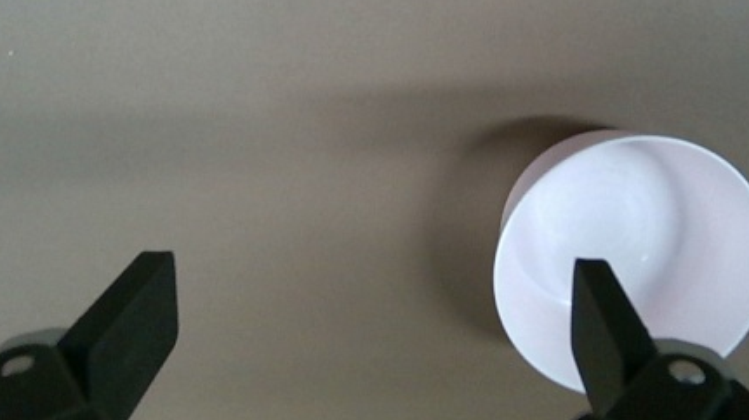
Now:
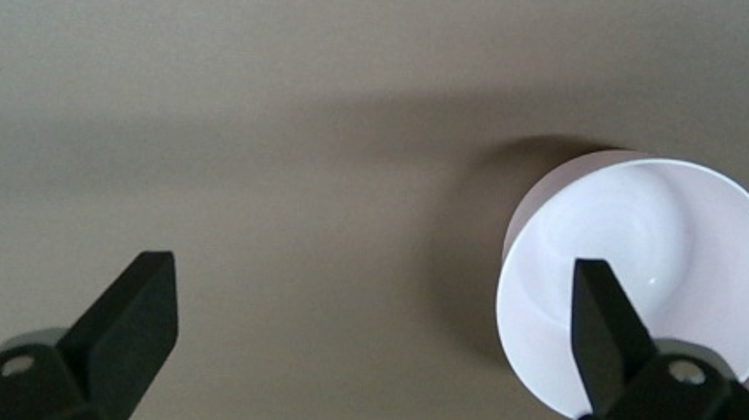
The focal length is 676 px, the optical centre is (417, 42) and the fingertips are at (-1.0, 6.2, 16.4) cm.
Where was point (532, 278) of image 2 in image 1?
[528, 254]
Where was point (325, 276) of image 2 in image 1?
[328, 256]
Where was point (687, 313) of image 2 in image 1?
[677, 288]
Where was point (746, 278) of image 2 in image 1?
[734, 254]
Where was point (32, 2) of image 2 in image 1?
out of view
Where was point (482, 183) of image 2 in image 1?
[480, 161]
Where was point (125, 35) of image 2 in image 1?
[137, 19]
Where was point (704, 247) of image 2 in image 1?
[694, 224]
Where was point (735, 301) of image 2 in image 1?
[723, 276]
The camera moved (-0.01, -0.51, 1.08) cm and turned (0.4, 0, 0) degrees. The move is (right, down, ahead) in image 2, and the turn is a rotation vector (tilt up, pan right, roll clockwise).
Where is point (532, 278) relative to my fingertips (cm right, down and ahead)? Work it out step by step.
Same point in image 1: (528, 254)
Lens distortion: small
Without the rotation = (528, 254) rotated by (-0.4, 0, 0) degrees = (528, 259)
Shift in y = 259 - 278 = -19 px
Pixels from centre = 259 - 42 = 217 px
Depth = (focal length * move down - pixels from centre * move ahead) / shift = (676 * (-0.51) - 217 * 1.08) / (-19) = (-344.76 - 234.36) / (-19) = -579.12 / (-19) = 30.5 cm
Right of the camera = (x - centre x) * depth / focal length = (532 - 417) * 30.5 / 676 = 5.2 cm
Down from the camera = (y - centre y) * depth / focal length = (278 - 42) * 30.5 / 676 = 10.6 cm
Offset = (right, down, depth) - fingertips = (5.2, 10.6, 30.5) - (-1.0, 6.2, 16.4) = (6.2, 4.4, 14.1) cm
Between the fingers? no
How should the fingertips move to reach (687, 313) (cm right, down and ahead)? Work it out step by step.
Same point in image 1: (677, 288)
Lens distortion: small
Without the rotation = (677, 288) rotated by (-0.4, 0, 0) degrees = (678, 293)
Shift in y = 293 - 313 = -20 px
Pixels from centre = 293 - 42 = 251 px
Depth = (focal length * move down - pixels from centre * move ahead) / shift = (676 * (-0.51) - 251 * 1.08) / (-20) = (-344.76 - 271.08) / (-20) = -615.84 / (-20) = 30.8 cm
Right of the camera: about 12.4 cm
Down from the camera: about 12.5 cm
Offset = (right, down, depth) - fingertips = (12.4, 12.5, 30.8) - (-1.0, 6.2, 16.4) = (13.4, 6.3, 14.4) cm
Between the fingers? no
